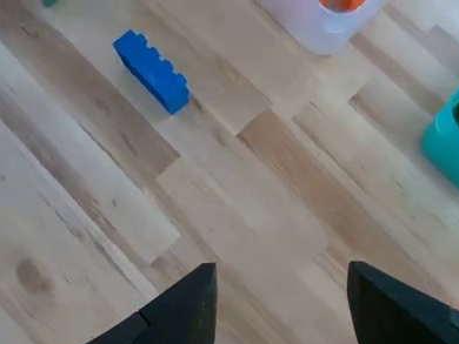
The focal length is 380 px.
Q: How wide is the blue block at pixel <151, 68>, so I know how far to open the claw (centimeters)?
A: Looks like 2.4 centimeters.
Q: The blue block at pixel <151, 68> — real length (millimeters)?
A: Looks like 71 millimeters.
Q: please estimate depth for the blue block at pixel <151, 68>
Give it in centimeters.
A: 29.6 centimeters, roughly.
